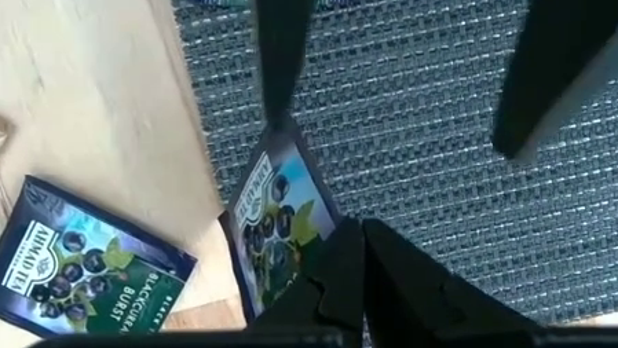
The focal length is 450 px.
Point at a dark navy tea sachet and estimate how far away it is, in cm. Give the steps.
Location: (83, 275)
Endpoints: (0, 239), (165, 320)
Apparent size = √((165 − 0)² + (320 − 239)²) = 184 px
Actual size ≈ 7.4 cm
Distance from the camera = focal length × actual size ÷ apparent size = 450 × 7.4 ÷ 184 = 18.1 cm
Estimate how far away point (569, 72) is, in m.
0.09
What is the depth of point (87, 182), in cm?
18.2
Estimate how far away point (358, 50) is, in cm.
17.7
